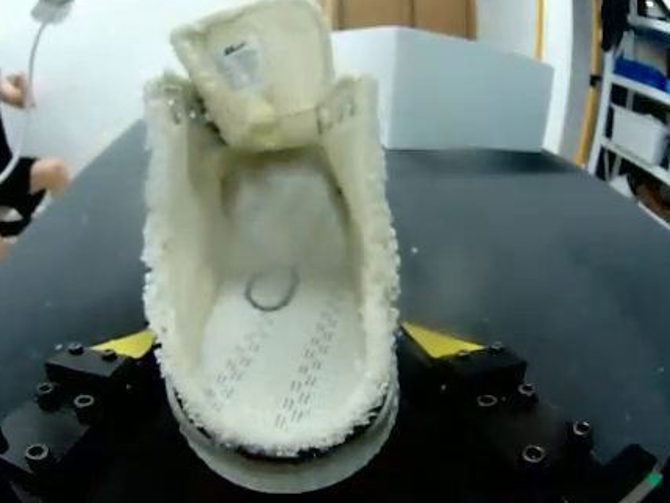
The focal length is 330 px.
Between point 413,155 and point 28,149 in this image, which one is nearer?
point 413,155

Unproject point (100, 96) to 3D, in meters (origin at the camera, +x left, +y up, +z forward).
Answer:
(1.088, 0.715, 1.139)

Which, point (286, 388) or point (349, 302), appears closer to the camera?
point (286, 388)

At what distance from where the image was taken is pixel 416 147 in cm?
37.7

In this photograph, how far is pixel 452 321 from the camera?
151mm

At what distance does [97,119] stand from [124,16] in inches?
20.67

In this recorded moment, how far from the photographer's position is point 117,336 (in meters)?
0.123

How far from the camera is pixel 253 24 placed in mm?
149

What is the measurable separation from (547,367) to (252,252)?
0.159 meters

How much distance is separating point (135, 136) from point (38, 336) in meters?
0.396

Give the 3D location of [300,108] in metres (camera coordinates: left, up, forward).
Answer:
(0.018, 0.081, 0.174)

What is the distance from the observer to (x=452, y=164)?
1.118 feet

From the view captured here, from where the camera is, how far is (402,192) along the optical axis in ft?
0.884

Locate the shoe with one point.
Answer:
(275, 236)

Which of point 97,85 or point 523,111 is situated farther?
point 97,85

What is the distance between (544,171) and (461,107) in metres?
0.139

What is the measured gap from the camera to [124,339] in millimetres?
90

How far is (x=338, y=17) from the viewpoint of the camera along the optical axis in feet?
3.780
